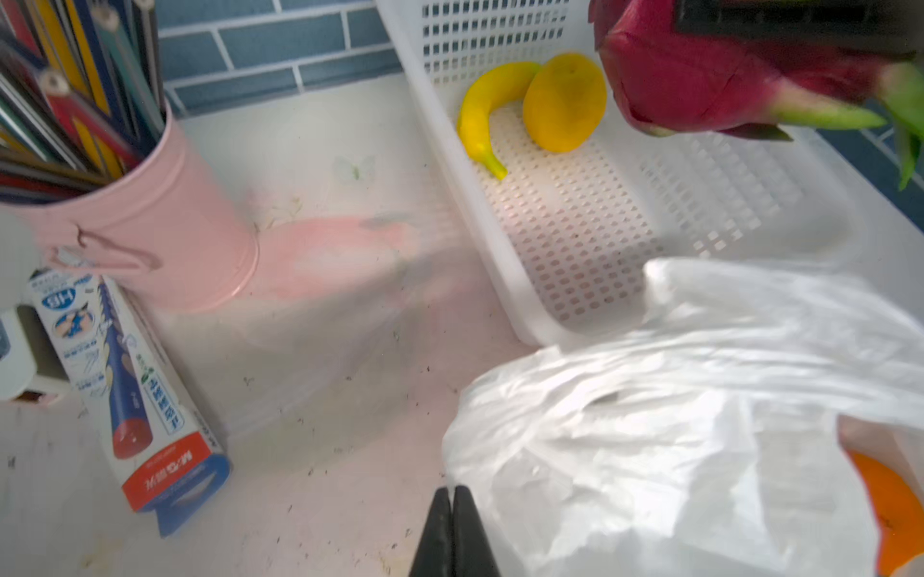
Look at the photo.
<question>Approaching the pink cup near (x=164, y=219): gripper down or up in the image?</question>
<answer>up</answer>
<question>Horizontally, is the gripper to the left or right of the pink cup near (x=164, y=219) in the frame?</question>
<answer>right</answer>
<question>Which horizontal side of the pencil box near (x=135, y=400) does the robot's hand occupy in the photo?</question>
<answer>right</answer>
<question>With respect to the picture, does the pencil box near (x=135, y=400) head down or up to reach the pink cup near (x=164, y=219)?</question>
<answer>up</answer>
